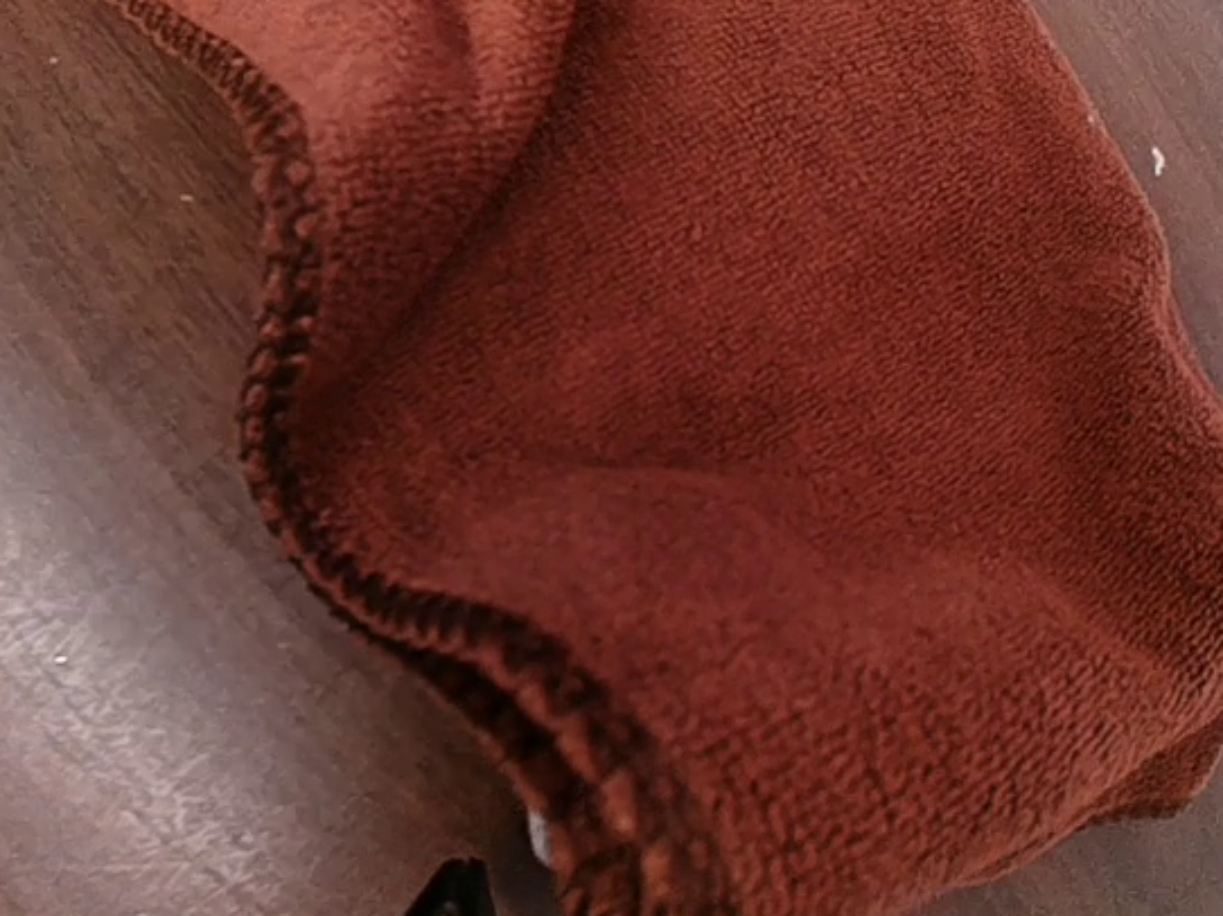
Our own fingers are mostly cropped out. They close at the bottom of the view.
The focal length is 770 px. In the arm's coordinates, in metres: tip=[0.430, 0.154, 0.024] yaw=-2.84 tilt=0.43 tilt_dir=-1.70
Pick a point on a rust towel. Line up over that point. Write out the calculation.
Rust towel: pixel (727, 393)
Where the gripper would land: (593, 857)
Gap right in the image ≈ 0.017 m
Gap up in the image ≈ 0.066 m
Image right, in the arm's axes = (cos(yaw), sin(yaw)) = (cos(-2.84), sin(-2.84)) = (-0.955, -0.297)
Image up, in the arm's axes = (-sin(yaw), cos(yaw)) = (0.297, -0.955)
Move = gap right × image right + gap up × image up = 0.017 × (-0.955, -0.297) + 0.066 × (0.297, -0.955) = (0.003, -0.068) m
Target = tip + move = (0.430, 0.154) + (0.003, -0.068) = (0.433, 0.086) m
Distance to move = √(0.003² + (-0.068)²) = 0.068 m
Lined up before the move (within 0.02 m)? 0.068 ≥ 0.02, so no
